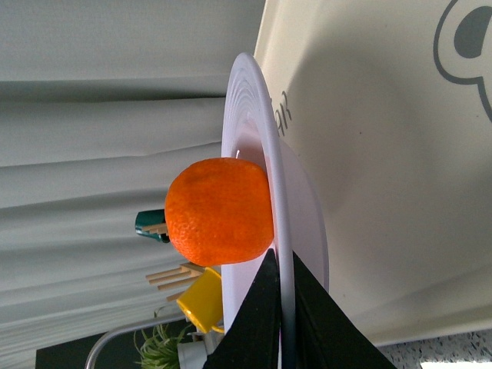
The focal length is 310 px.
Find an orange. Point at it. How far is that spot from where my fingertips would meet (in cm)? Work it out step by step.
Where the fingertips would meet: at (270, 257), depth ≈ 10.0 cm
Orange: at (217, 207), depth ≈ 13.8 cm
Forward = object depth - fingertip depth = 13.8 - 10.0 = 3.8 cm
Right of the fingertips ≈ -2.1 cm
Down from the fingertips ≈ -1.4 cm
Straight-line distance = √(forward² + right² + down²) = √(3.8² + (-2.1)² + (-1.4)²) = 4.6 cm
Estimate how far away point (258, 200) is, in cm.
14.2
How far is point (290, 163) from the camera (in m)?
0.141
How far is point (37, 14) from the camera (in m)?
0.245
